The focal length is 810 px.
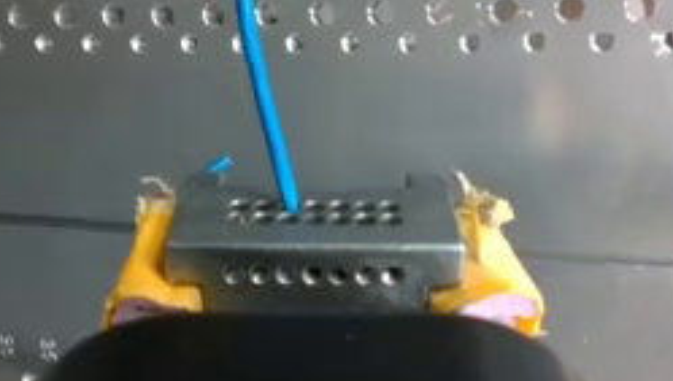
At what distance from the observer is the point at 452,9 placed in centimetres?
26.4

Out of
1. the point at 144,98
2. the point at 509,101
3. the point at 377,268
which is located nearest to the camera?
the point at 377,268

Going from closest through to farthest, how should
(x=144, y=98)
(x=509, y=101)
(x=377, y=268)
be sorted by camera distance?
(x=377, y=268) → (x=509, y=101) → (x=144, y=98)

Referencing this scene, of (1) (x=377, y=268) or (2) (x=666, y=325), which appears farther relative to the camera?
(2) (x=666, y=325)

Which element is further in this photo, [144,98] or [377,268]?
[144,98]

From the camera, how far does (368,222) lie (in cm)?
11.8

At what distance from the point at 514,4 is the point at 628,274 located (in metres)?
0.095

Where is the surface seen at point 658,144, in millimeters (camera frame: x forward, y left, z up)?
(257, -100, 14)

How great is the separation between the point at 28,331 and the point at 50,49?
11.7 cm

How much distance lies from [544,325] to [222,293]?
0.187 metres

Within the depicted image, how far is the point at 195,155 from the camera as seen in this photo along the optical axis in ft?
0.974

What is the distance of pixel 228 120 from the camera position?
11.47 inches

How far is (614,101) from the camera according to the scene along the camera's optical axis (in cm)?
25.7

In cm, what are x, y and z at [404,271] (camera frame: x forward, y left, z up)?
(11.4, -0.9, -1.1)

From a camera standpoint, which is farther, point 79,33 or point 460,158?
point 79,33

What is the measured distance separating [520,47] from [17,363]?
23.9 centimetres

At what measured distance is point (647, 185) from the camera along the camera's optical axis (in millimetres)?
260

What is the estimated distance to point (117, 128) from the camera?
303 mm

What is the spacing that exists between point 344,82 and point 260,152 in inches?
1.59

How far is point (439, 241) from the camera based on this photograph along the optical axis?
11.3 centimetres

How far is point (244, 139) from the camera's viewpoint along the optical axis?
291 millimetres

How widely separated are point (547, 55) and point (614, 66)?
0.021m

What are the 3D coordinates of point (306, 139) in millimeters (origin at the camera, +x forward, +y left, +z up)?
(285, 11, 18)
